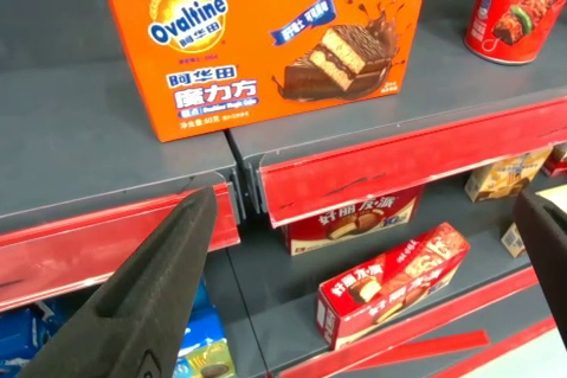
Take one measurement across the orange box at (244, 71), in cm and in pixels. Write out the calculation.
Actual span ≈ 17.5 cm
Edge pixels: (133, 71), (405, 71)
Span in the image = 405 - 133 = 272 px
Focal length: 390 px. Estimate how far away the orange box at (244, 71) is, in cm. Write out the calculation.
Distance from the camera = focal length · actual span / span in the image = 390 · 17.5 / 272 = 25.1 cm
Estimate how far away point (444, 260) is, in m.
0.580
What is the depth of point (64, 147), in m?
0.232
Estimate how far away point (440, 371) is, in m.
0.903
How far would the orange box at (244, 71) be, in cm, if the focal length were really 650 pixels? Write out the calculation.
Distance from the camera = focal length · actual span / span in the image = 650 · 17.5 / 272 = 41.8 cm
